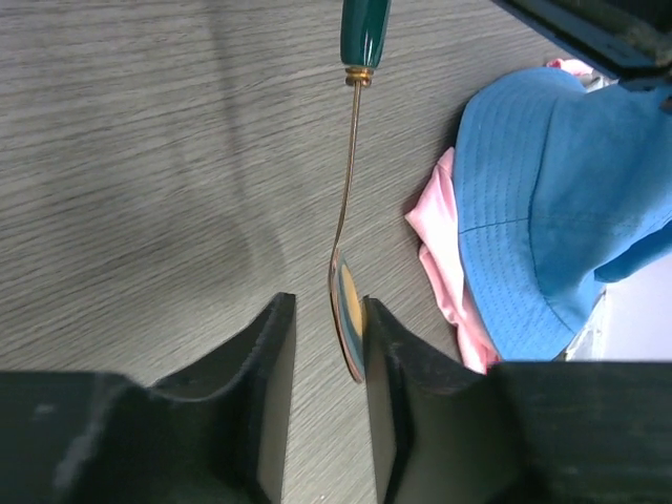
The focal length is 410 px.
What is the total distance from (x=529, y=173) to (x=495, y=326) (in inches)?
4.04

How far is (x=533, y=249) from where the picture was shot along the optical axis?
266 mm

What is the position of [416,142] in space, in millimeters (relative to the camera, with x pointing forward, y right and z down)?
(245, 47, -67)

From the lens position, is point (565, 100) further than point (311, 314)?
Yes

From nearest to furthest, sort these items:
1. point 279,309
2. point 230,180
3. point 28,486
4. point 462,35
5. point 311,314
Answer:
1. point 28,486
2. point 279,309
3. point 230,180
4. point 311,314
5. point 462,35

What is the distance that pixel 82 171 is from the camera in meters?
0.127

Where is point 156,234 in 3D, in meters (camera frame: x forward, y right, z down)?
(0.146, -0.064, -0.007)

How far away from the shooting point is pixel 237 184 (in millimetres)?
166

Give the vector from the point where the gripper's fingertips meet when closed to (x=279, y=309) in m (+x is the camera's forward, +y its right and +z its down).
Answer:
(-0.026, -0.014, -0.002)

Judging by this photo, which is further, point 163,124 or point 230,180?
point 230,180

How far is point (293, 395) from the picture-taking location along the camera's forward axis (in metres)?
0.207

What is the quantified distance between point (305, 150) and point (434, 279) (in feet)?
0.444

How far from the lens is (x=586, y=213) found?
0.773 ft

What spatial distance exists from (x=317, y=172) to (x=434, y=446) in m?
0.156

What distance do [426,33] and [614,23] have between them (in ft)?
0.608

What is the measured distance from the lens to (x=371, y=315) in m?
0.118

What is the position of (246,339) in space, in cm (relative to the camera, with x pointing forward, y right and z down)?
(9.8, -2.2, 2.0)

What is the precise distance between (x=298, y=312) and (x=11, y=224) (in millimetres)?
118

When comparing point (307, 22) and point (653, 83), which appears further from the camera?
point (307, 22)

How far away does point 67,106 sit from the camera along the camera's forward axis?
12.1cm

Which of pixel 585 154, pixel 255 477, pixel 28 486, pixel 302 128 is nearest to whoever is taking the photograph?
pixel 28 486

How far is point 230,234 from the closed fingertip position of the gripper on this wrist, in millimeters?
51

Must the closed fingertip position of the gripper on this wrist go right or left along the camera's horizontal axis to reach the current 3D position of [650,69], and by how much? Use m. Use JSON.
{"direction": "right", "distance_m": 0.060}

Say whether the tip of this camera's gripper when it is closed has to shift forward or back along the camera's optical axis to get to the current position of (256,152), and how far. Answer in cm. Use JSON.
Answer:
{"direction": "forward", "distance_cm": 2.0}

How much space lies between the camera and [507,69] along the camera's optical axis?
12.22 inches

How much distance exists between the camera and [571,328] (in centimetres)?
29.6

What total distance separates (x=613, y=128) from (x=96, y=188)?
0.258 metres
